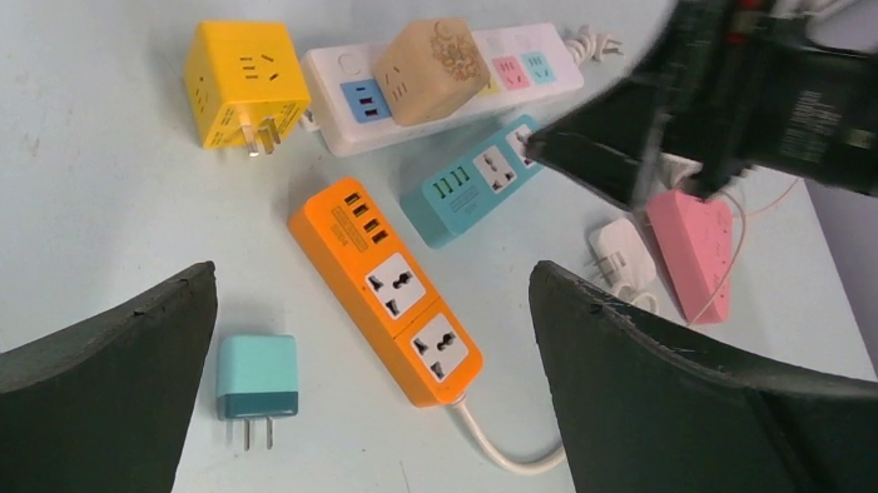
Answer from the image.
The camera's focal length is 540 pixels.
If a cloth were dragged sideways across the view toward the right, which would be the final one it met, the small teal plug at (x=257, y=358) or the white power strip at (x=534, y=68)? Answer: the white power strip
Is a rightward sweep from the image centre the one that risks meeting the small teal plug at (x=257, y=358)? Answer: no
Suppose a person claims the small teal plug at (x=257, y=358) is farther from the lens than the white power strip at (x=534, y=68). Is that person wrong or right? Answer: wrong
